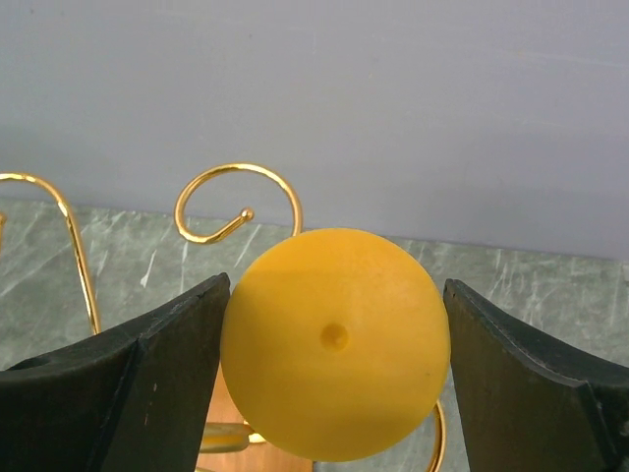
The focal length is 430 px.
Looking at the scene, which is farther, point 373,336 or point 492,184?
point 492,184

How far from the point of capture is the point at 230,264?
1.775 feet

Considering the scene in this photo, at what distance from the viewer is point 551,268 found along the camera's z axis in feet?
1.71

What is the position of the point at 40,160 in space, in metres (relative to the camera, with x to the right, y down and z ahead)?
(-0.305, -0.084, 0.502)

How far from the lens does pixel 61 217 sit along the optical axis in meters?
0.57

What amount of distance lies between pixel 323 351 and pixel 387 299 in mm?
25

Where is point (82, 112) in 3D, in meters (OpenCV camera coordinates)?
(-0.215, -0.115, 0.414)

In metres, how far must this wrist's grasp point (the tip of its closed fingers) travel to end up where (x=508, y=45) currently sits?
0.23

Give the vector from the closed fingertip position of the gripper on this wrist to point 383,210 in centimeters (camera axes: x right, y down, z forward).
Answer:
(7.4, -4.7, 34.7)

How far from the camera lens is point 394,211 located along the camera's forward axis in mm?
496

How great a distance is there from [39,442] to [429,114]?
1.112 ft

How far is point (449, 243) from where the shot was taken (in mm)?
541

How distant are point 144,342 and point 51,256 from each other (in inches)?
21.44

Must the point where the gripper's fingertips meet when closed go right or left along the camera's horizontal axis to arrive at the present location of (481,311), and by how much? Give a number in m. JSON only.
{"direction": "right", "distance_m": 0.035}

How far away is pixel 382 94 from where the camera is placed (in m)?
0.34

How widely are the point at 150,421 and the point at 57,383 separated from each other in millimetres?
34

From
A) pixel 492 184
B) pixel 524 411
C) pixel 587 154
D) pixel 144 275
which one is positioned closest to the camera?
pixel 524 411

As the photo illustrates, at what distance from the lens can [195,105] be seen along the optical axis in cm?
38.2

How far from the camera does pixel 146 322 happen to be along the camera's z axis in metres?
0.10

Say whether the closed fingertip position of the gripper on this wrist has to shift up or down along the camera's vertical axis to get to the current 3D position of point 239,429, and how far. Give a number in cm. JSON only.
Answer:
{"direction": "down", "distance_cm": 9.7}

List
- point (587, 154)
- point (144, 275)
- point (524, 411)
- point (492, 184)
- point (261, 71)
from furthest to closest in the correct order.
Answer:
point (144, 275), point (492, 184), point (587, 154), point (261, 71), point (524, 411)

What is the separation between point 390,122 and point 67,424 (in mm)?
338

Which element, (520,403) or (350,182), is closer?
(520,403)

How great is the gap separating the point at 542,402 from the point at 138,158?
47.4 cm

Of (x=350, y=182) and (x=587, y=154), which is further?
(x=350, y=182)

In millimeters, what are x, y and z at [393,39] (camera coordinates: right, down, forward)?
(54, -134, 287)

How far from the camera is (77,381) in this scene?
7.0 cm
